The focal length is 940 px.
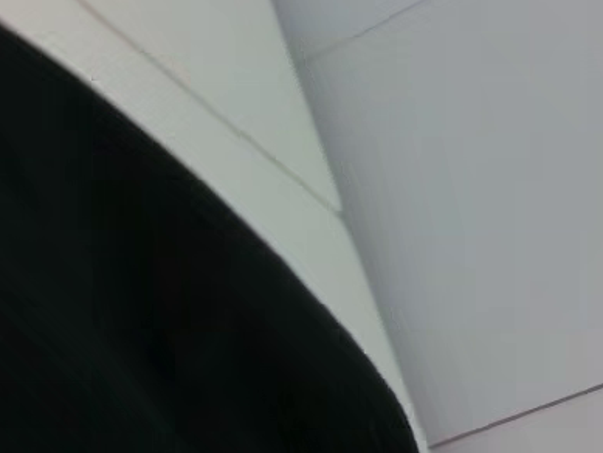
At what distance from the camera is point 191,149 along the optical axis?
497mm

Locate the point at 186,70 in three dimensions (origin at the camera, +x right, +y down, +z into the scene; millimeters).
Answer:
(-67, -91, 549)

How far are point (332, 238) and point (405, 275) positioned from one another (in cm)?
9.5

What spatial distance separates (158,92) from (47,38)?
0.11m

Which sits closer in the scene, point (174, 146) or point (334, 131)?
point (174, 146)

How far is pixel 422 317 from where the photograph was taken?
2.580 feet

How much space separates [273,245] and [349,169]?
280 millimetres

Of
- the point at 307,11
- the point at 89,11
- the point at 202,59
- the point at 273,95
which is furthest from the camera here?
the point at 307,11

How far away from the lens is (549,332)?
0.75 meters

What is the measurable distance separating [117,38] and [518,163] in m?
0.42

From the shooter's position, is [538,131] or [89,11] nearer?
[89,11]

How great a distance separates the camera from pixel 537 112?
78.1 centimetres

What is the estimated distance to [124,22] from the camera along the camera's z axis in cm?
47.9

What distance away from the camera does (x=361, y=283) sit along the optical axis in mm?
777

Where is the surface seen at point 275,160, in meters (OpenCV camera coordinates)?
(-0.019, -0.046, 0.662)

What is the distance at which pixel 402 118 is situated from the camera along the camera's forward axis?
82.5 centimetres

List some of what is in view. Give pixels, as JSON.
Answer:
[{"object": "shirt", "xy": [25, 345]}]

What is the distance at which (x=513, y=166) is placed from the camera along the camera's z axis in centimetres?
78.1
